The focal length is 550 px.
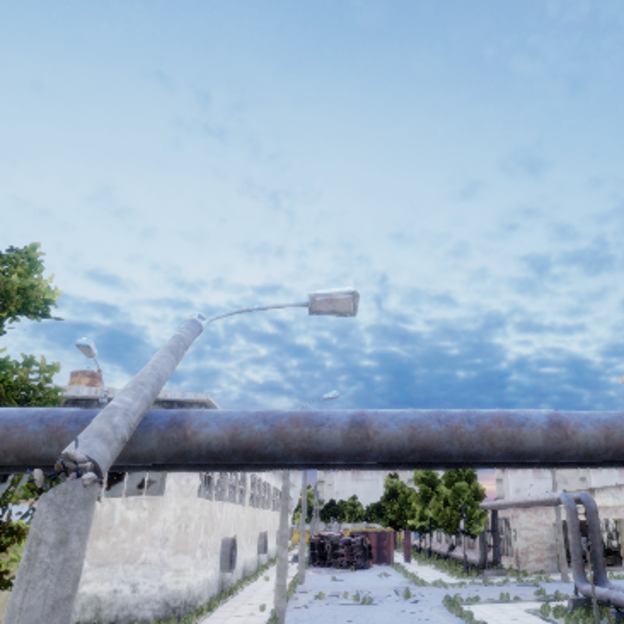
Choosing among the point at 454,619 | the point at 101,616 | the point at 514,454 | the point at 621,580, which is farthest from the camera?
the point at 621,580

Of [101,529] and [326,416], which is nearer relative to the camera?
[326,416]

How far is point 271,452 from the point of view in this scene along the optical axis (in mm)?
5811

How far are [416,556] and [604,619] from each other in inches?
1655

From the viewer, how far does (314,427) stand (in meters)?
5.80

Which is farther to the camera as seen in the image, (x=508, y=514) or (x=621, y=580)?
(x=508, y=514)

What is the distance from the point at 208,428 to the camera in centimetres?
585

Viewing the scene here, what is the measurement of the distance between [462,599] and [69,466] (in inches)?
1124

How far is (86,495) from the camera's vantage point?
4.50 metres

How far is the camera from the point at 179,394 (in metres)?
27.7

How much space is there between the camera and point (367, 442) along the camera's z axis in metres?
5.74

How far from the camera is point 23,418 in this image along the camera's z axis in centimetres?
601

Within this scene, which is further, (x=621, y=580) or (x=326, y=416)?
(x=621, y=580)

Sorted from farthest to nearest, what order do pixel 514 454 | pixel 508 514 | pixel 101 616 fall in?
pixel 508 514, pixel 101 616, pixel 514 454

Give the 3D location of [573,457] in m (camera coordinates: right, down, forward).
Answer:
(2.96, 1.66, 5.71)

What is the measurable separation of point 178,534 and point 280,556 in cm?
489

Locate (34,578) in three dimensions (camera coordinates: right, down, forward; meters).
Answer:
(-1.89, 1.89, 4.13)

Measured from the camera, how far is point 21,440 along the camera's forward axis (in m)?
5.91

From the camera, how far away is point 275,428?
582cm

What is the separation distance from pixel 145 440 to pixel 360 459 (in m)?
2.20

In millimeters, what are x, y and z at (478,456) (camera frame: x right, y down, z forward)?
(1849, 1606, 5736)

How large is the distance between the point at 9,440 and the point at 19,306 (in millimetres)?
6449

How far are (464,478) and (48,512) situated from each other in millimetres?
42883
